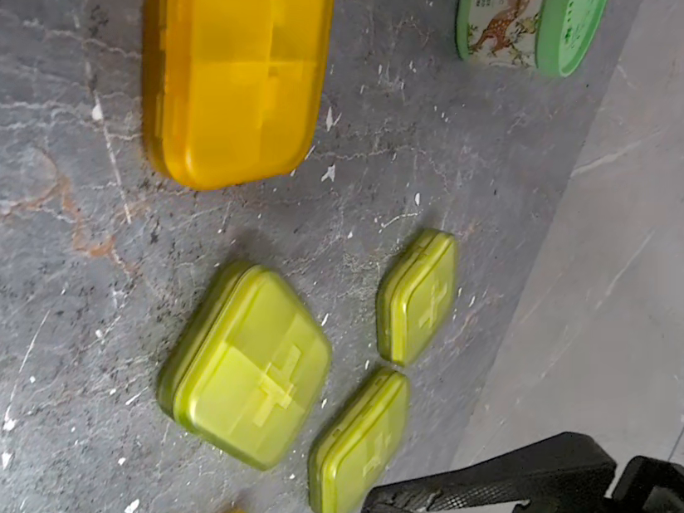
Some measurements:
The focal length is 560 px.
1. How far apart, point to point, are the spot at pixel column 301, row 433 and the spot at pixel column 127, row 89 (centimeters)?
Straight line: 23.2 cm.
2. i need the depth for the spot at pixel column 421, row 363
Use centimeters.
That's 48.5 cm.
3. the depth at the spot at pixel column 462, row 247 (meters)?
Close to 0.476 m.
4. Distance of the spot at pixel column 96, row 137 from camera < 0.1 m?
No
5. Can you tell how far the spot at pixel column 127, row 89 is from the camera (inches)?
About 6.3 in.
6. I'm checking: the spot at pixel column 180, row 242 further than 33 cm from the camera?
No
